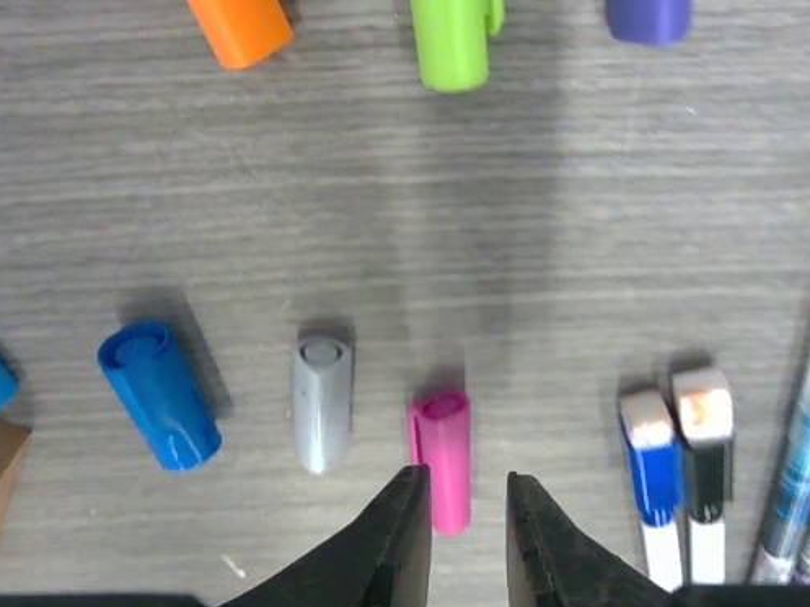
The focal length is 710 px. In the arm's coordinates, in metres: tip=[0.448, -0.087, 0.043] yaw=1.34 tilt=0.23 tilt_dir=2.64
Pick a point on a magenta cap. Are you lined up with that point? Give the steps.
Magenta cap: at (440, 415)
Spot straight below the gripper: (462, 437)
Gap right in the picture: about -0.005 m
Gap up in the picture: about 0.006 m
Picture right, in the arm's axes = (cos(yaw), sin(yaw)) = (cos(1.34), sin(1.34)) = (0.229, 0.973)
Picture up, in the arm's axes = (-sin(yaw), cos(yaw)) = (-0.973, 0.229)
Move = gap right * picture right + gap up * picture up = -0.005 * (0.229, 0.973) + 0.006 * (-0.973, 0.229) = (-0.007, -0.003) m
Target = tip + move = (0.448, -0.087) + (-0.007, -0.003) = (0.441, -0.090) m
Length of the move = sqrt((-0.007)^2 + (-0.003)^2) = 0.008 m
Lined up (within 0.02 m)? 0.008 < 0.02, so yes
